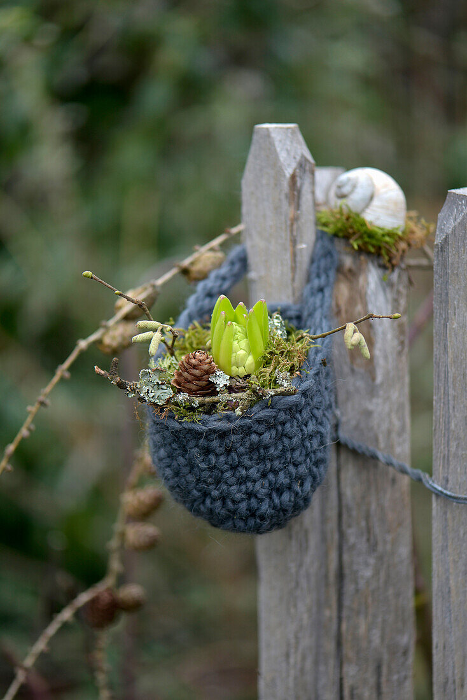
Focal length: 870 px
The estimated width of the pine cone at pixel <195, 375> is 2.3 centimeters.
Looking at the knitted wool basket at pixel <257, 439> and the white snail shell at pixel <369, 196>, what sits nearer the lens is the knitted wool basket.
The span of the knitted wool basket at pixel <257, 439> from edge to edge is 9.4 centimeters.
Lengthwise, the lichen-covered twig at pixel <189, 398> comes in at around 9.7 centimeters.
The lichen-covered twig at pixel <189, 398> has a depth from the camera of 42.9 centimeters.
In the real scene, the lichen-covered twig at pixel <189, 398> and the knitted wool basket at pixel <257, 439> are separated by 4.0 centimeters, point to point.
